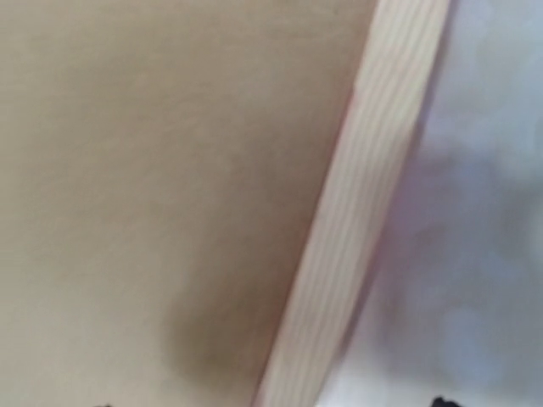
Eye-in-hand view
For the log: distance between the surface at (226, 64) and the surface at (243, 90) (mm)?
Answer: 8 mm
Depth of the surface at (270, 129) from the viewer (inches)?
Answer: 4.2 in
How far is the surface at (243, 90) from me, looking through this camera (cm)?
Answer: 10.5 cm
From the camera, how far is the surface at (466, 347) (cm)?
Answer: 10.7 cm
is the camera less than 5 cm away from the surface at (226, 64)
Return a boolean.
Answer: false
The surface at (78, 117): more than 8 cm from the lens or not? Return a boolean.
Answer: true
